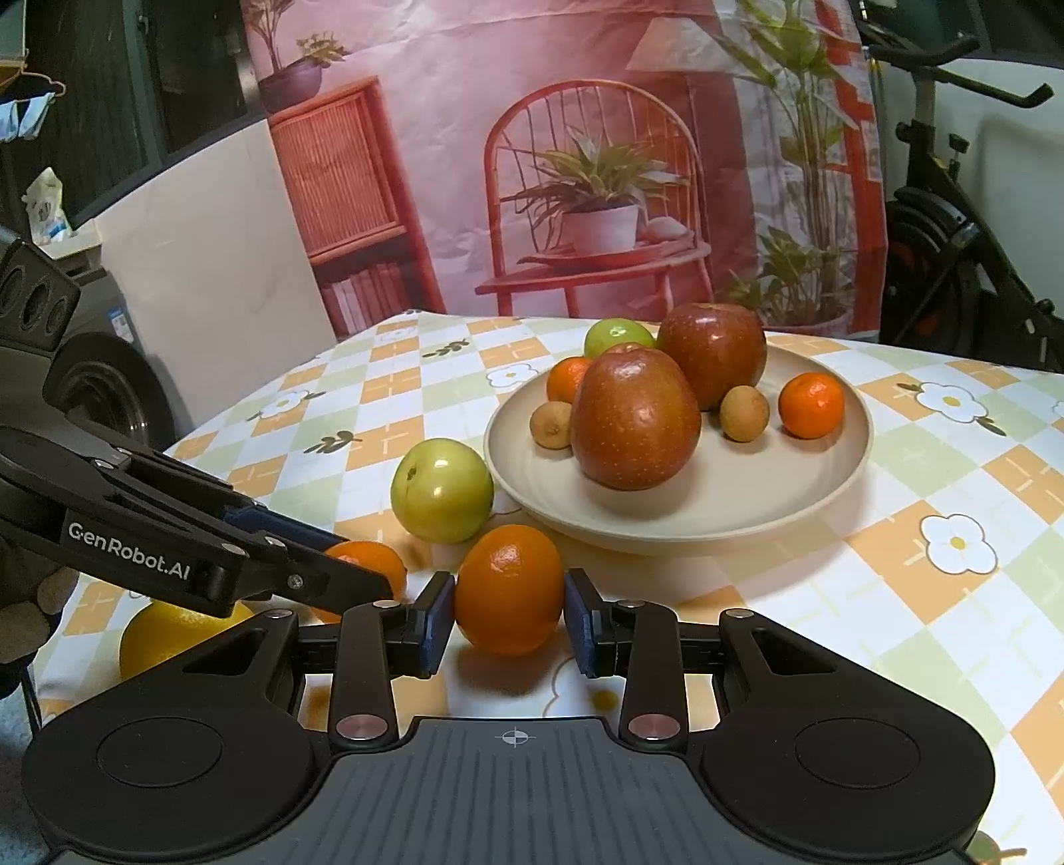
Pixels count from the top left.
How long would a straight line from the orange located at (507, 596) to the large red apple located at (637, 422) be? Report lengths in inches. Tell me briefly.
Just about 3.7 inches.
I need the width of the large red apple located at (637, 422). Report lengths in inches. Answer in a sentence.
I'd say 2.2 inches.
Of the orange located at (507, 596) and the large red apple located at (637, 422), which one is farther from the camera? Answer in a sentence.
I'd go with the large red apple.
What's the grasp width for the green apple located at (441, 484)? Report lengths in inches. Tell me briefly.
Close to 1.8 inches.
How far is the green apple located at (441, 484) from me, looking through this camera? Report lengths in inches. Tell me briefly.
8.0 inches, roughly.
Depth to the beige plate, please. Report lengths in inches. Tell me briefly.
Looks like 8.1 inches.
